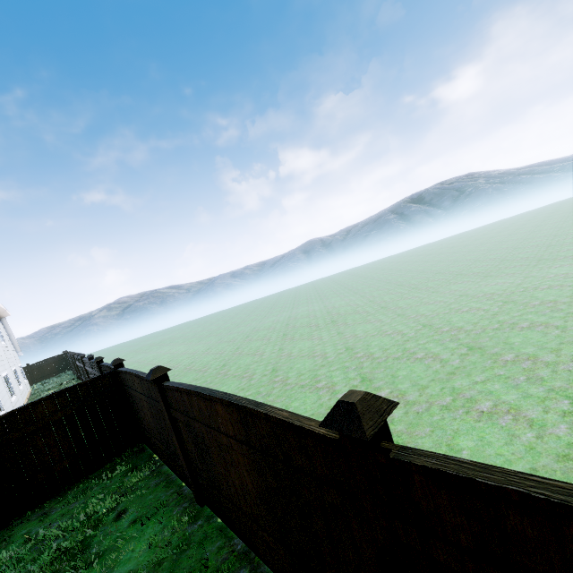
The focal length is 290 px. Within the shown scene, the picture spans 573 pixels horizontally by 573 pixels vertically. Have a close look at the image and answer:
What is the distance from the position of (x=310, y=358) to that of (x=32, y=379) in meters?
33.0

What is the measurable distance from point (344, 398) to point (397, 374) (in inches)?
218

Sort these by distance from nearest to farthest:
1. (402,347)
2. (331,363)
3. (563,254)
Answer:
(402,347) → (331,363) → (563,254)

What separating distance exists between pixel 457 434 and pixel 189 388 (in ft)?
12.6

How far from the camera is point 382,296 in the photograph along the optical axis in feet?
55.6

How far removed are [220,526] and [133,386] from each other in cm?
335

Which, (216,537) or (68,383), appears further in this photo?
(68,383)

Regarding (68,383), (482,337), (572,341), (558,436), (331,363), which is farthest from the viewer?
(68,383)

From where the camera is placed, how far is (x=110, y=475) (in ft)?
20.3

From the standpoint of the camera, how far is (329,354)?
9.31 metres

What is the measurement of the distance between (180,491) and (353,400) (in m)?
4.97

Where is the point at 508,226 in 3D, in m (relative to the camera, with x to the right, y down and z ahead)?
(26.06, -7.08, 33.56)

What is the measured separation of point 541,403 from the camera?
4230mm

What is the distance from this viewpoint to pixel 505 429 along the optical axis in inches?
156

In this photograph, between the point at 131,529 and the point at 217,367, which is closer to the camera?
the point at 131,529

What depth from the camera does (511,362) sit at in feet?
18.1

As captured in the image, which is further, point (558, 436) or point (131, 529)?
point (131, 529)

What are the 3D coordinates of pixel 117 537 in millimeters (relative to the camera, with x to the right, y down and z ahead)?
(-2556, 3804, 4340)

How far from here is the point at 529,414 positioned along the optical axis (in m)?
4.10

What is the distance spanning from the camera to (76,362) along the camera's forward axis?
18.3 metres

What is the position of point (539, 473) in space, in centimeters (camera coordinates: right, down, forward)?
(284, 209, 321)

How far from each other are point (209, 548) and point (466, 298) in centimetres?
1088

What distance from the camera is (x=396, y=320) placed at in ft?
35.9
